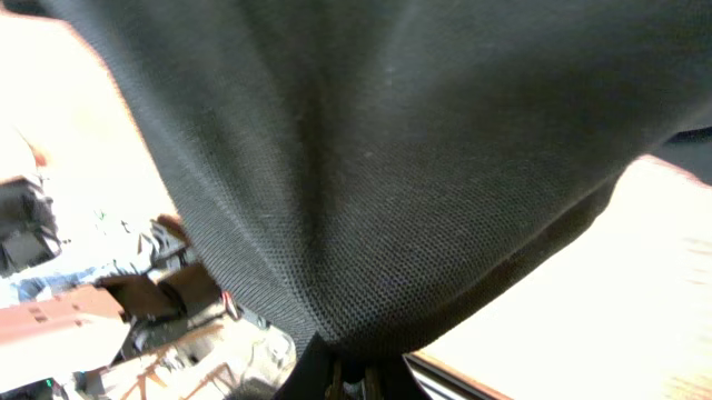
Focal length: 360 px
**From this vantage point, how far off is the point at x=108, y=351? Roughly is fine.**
339 millimeters

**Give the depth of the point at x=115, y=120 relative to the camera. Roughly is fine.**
537 millimeters

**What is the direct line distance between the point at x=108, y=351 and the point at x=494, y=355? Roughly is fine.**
361 millimeters

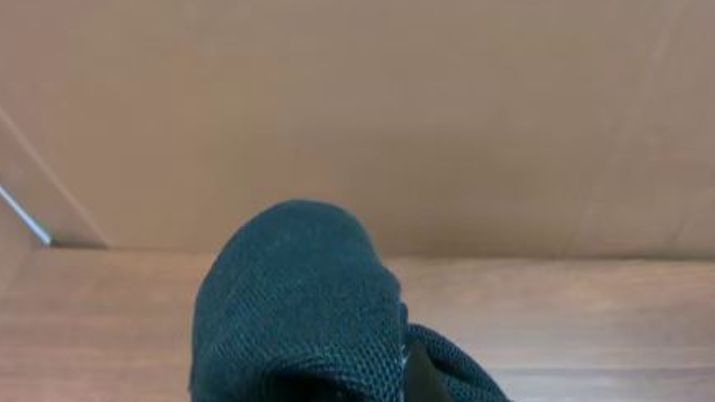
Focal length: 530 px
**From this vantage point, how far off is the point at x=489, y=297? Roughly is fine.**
724 millimeters

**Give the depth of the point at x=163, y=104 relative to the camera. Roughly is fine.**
557 millimeters

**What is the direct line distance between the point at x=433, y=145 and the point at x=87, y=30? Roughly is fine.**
356 millimeters

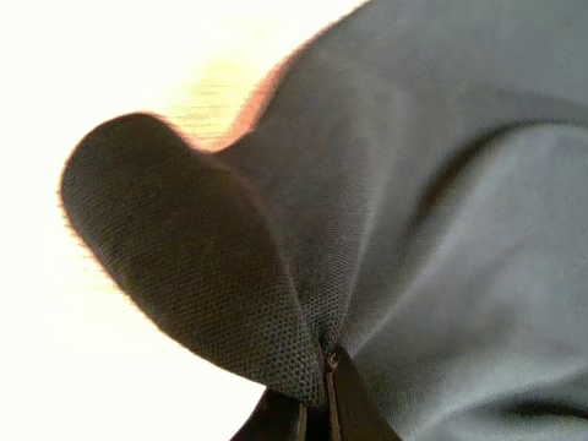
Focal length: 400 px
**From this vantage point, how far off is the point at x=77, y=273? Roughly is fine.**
280 millimeters

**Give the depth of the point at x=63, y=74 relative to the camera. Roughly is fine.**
248 millimeters

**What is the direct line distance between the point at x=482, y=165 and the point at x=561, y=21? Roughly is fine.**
97 millimeters

